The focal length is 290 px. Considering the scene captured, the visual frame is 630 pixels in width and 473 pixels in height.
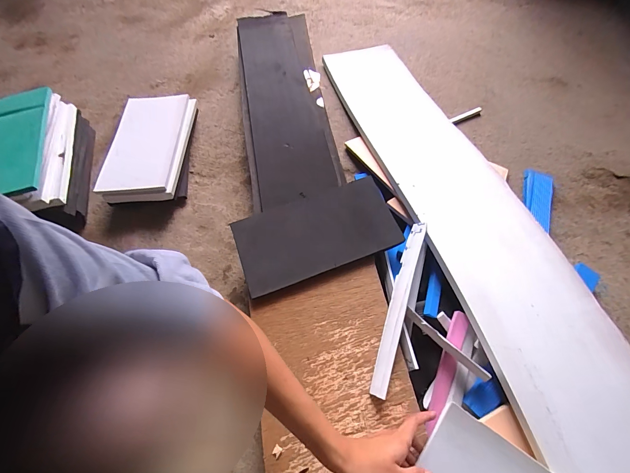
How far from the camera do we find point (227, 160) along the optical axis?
717 millimetres

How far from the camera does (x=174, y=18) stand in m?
1.027

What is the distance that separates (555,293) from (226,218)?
61.0 cm

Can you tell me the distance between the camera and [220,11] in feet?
3.314

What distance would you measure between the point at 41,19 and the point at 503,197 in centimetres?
158.5

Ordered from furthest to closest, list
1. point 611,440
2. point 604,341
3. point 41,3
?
1. point 41,3
2. point 604,341
3. point 611,440

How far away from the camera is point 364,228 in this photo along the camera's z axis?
51.3 centimetres

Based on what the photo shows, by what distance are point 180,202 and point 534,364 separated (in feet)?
2.303

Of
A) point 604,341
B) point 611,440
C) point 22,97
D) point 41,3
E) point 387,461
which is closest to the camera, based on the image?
point 387,461

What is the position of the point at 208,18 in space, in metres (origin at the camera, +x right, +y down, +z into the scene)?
(-0.374, -0.761, 1.023)

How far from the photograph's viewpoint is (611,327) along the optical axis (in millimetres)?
409

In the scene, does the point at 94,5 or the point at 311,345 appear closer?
the point at 311,345

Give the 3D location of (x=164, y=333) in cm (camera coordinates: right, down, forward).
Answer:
(-13.4, 8.7, 26.1)

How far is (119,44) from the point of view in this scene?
986 mm

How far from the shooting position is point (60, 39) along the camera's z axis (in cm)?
99.9

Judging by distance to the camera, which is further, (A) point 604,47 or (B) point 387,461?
(A) point 604,47

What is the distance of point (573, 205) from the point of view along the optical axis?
0.617 m

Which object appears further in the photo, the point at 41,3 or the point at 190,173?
the point at 41,3

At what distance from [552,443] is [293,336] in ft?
1.189

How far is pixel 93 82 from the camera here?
89.0cm

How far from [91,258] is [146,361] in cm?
9.8

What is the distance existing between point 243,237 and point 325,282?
16.8cm

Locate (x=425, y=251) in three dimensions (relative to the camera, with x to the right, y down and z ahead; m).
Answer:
(0.198, 0.026, 0.522)
